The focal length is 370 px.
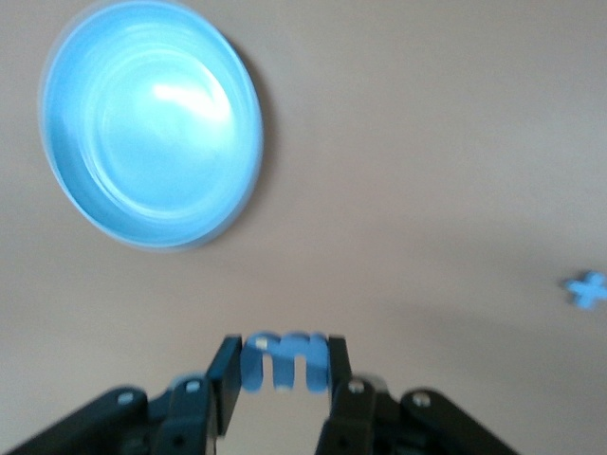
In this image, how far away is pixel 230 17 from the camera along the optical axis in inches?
11.85

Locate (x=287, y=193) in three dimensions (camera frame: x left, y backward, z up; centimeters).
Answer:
(1.6, -31.8, 3.3)

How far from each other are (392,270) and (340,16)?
8.25 inches

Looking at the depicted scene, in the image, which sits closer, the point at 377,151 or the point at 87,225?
the point at 377,151

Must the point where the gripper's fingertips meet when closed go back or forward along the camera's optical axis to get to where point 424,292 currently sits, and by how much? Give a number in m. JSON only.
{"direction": "forward", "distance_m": 0.150}

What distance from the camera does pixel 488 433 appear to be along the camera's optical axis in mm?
95

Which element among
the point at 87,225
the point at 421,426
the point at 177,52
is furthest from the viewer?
the point at 87,225

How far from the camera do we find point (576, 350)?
30.2 cm

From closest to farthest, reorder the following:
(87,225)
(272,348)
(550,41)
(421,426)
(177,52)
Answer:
1. (421,426)
2. (272,348)
3. (550,41)
4. (177,52)
5. (87,225)

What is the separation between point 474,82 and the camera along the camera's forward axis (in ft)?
0.910

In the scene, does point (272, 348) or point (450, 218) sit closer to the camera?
point (272, 348)

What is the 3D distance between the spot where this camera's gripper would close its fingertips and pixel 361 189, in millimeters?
182

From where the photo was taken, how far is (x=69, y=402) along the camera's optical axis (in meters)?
0.411

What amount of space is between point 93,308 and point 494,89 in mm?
423

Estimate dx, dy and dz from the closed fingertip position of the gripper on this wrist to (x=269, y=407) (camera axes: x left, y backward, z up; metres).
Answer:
(0.026, -0.199, -0.112)

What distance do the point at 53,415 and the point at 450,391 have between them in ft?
1.428

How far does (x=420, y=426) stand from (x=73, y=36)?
37.0 cm

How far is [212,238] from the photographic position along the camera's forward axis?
13.12 inches

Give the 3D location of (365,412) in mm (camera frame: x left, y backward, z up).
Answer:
(-16, -101, -50)

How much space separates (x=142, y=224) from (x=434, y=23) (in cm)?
29.4

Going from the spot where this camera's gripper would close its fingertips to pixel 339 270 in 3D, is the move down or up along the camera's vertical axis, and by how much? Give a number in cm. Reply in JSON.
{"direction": "up", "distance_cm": 2.8}

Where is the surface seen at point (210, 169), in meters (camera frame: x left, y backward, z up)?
(0.085, -0.322, 0.055)

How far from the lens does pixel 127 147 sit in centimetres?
33.3

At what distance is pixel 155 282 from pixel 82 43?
0.220 metres

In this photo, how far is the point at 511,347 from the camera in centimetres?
31.1

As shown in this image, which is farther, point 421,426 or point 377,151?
point 377,151

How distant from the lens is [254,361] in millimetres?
148
